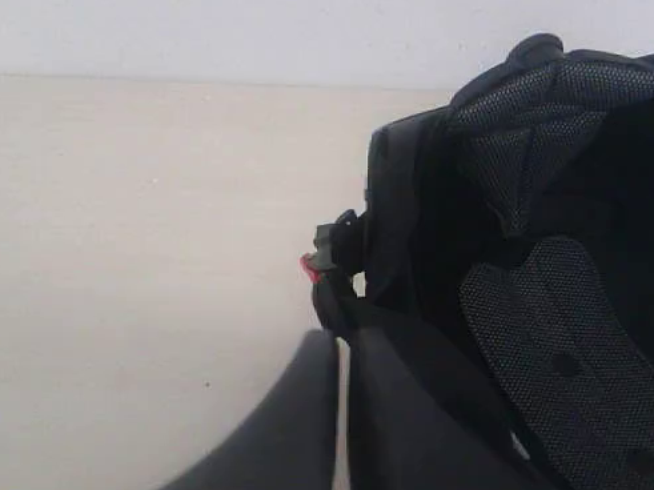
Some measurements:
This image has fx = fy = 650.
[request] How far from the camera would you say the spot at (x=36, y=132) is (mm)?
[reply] Maybe 585 millimetres.
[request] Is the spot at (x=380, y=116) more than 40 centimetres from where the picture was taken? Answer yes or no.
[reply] yes
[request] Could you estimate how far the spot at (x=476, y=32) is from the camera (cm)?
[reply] Close to 65.0 centimetres.
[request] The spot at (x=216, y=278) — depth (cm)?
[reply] The depth is 41.9 centimetres.
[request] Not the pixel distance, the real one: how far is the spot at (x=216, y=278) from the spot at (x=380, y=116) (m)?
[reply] It's about 0.288 metres.
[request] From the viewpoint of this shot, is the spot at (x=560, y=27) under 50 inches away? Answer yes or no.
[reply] yes
